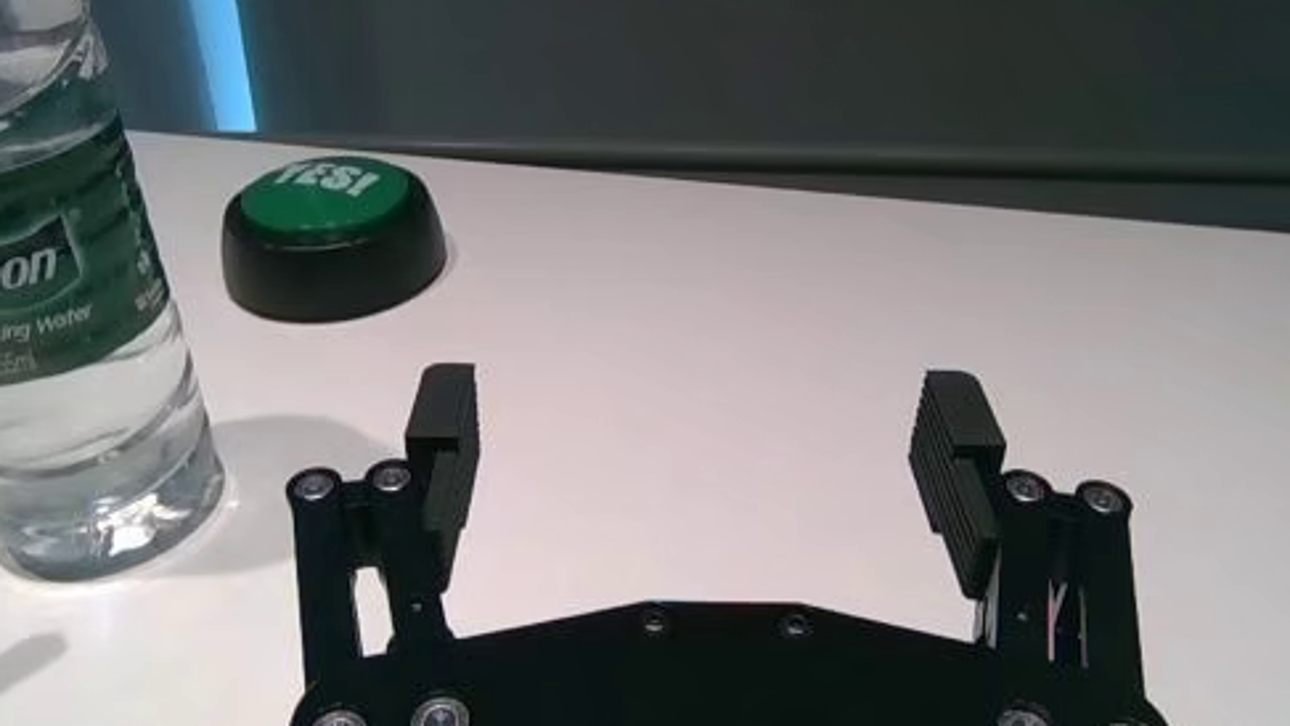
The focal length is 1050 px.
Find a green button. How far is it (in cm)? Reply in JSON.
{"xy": [313, 202], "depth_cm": 38.2}
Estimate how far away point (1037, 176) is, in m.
0.739
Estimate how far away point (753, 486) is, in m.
0.302
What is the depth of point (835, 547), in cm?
28.1
